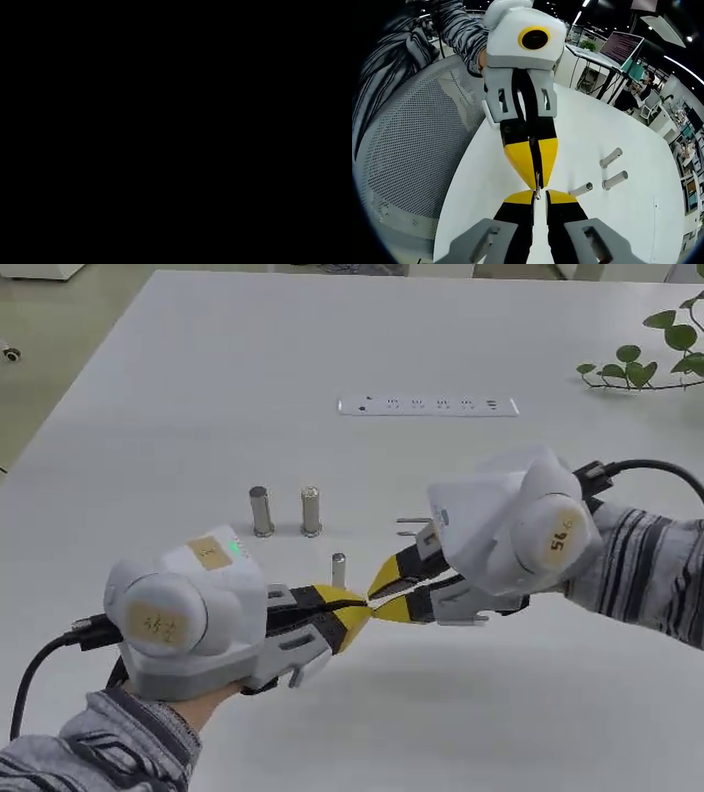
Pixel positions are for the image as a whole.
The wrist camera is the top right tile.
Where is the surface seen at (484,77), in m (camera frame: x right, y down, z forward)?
(-0.046, -0.057, 0.113)

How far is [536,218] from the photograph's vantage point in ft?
0.540

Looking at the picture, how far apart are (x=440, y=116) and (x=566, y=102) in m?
0.379

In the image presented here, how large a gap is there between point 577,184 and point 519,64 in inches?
9.12

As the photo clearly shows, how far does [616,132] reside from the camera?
1.169 ft

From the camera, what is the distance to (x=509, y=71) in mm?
117

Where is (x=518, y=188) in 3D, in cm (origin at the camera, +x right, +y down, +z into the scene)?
(-1.8, 9.7, 19.8)

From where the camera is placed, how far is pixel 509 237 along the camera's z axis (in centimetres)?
4.2

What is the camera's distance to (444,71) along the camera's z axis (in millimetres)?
175

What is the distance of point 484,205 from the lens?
166mm

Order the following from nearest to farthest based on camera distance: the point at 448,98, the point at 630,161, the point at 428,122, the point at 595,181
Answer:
the point at 428,122 < the point at 448,98 < the point at 595,181 < the point at 630,161

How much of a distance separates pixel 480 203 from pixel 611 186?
263mm

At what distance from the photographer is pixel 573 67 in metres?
1.629

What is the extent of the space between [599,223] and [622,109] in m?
2.409

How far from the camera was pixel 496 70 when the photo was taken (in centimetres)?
11.3

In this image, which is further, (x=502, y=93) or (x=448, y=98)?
(x=448, y=98)

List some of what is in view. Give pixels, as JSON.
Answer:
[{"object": "thin silver cotter pin", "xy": [538, 191]}]

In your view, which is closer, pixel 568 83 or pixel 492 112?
pixel 492 112
